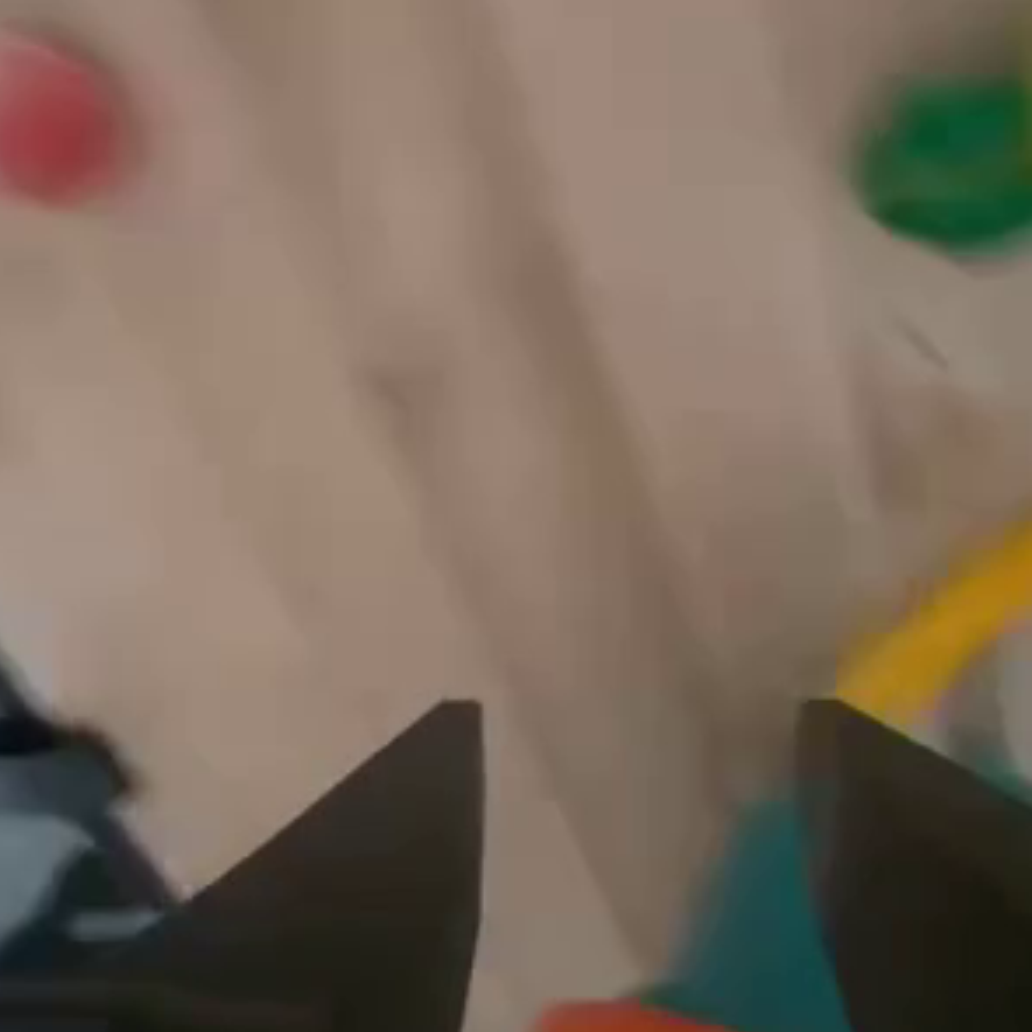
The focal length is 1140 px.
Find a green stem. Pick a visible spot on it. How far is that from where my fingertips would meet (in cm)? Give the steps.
Where the fingertips would meet: at (656, 734), depth ≈ 10.9 cm
Green stem: at (960, 166), depth ≈ 14.0 cm
Forward = object depth - fingertip depth = 14.0 - 10.9 = 3.1 cm
Right of the fingertips ≈ 4.1 cm
Down from the fingertips ≈ -6.5 cm
Distance = sqrt(forward^2 + right^2 + down^2) = sqrt(3.1^2 + 4.1^2 + (-6.5)^2) = 8.3 cm
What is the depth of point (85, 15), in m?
0.194
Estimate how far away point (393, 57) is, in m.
0.183
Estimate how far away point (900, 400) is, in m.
0.195
